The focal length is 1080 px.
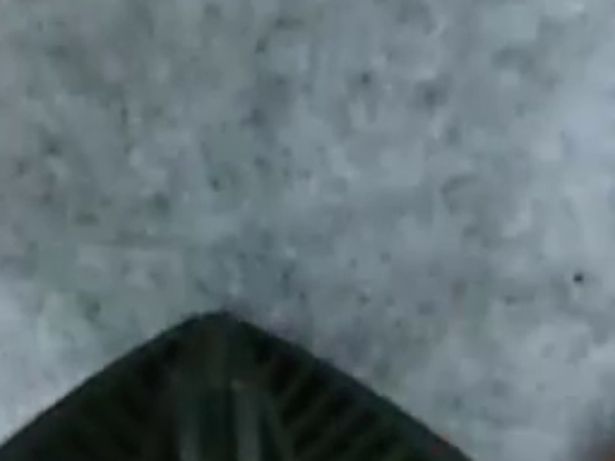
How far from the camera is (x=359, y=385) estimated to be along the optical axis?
0.115 meters

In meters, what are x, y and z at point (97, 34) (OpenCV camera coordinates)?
(-0.022, -0.021, 0.113)

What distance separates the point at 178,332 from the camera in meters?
0.121

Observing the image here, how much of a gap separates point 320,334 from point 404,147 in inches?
0.92

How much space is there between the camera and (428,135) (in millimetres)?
117

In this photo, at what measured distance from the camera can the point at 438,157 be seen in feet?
0.385

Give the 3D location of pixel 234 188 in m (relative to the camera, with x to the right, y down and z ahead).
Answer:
(-0.008, -0.005, 0.118)

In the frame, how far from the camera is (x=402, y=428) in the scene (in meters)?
0.108

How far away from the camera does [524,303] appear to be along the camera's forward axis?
12.2cm

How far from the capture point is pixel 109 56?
0.114 meters

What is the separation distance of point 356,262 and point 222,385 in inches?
0.79

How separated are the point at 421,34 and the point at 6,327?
0.185 ft

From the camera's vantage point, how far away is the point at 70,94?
0.378 ft

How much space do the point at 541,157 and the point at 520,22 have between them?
0.049 feet

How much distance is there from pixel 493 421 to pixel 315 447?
27mm

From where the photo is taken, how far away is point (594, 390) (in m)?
0.125

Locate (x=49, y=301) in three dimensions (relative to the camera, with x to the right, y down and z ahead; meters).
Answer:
(-0.029, 0.008, 0.122)
